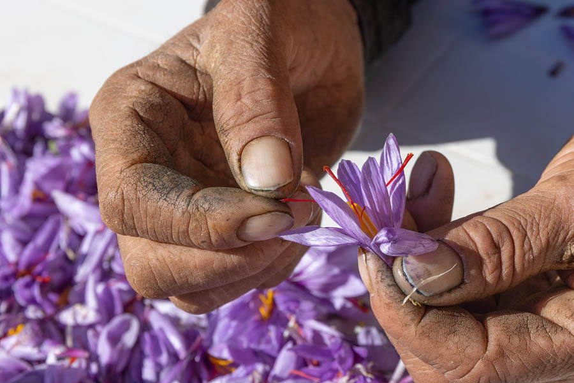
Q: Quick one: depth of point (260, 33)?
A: Looking through the camera, point (260, 33) is about 268 millimetres away.
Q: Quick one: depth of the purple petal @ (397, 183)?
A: Looking through the camera, the purple petal @ (397, 183) is about 238 millimetres away.
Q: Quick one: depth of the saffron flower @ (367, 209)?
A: Looking through the camera, the saffron flower @ (367, 209) is about 238 millimetres away.
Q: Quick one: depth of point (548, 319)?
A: Looking through the camera, point (548, 319) is about 243 millimetres away.
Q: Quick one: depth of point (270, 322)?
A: Looking through the camera, point (270, 322) is about 319 millimetres away.
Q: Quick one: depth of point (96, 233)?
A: Looking through the camera, point (96, 233) is about 356 millimetres away.
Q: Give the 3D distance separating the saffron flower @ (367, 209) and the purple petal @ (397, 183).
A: The actual distance between the saffron flower @ (367, 209) and the purple petal @ (397, 183) is close to 11 millimetres.
